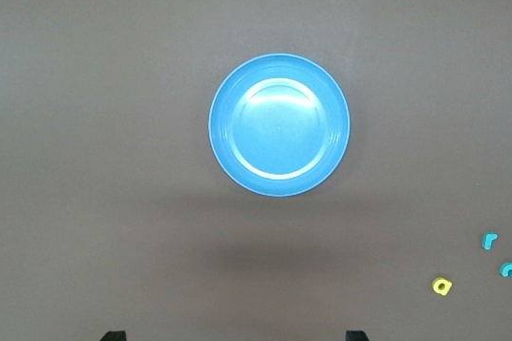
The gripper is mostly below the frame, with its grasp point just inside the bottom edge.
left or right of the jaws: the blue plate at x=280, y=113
The blue plate at x=280, y=113? right.
